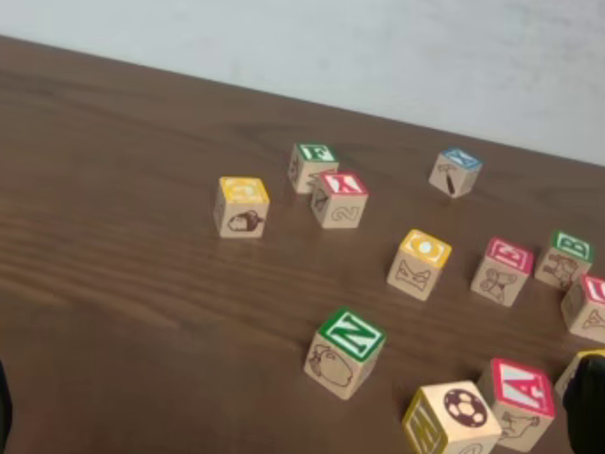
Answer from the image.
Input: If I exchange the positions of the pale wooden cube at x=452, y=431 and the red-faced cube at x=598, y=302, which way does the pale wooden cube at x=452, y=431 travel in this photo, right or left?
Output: Right
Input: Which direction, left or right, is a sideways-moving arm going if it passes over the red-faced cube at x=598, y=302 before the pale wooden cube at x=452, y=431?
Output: Left
